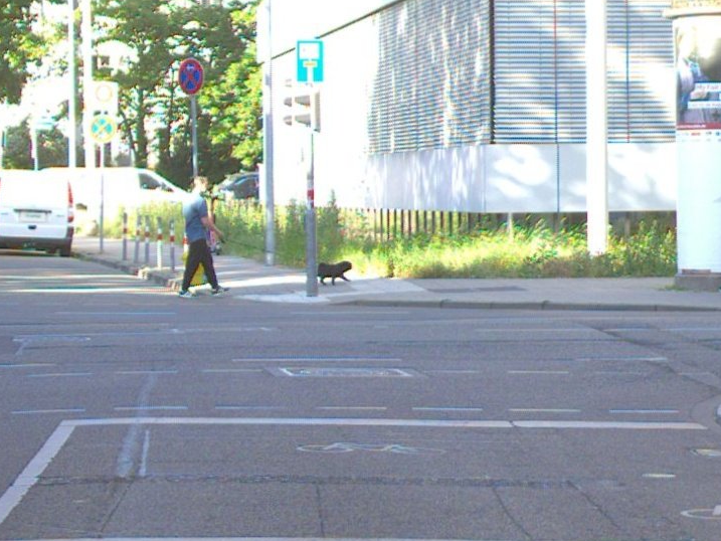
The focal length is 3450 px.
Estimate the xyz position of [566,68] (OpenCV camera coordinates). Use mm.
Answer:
(3508, -3426, 58758)

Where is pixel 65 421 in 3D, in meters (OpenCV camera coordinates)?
(-1.97, 1.01, 23.23)

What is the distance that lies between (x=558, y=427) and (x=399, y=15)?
53892 mm

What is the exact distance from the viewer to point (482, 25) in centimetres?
6345

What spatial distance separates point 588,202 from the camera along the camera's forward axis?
193ft

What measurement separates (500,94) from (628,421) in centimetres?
3788

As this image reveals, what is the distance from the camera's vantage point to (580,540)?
15613mm

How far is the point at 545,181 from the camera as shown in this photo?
58616 millimetres

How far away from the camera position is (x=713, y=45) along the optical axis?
47.9 m

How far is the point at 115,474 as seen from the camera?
18.9m

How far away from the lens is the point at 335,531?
15.8 metres

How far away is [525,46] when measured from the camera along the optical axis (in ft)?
192

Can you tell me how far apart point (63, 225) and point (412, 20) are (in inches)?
342

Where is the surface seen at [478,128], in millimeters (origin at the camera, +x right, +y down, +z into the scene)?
(2200, -2660, 64625)

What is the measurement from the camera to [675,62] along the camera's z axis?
5892 cm

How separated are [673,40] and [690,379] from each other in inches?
1230
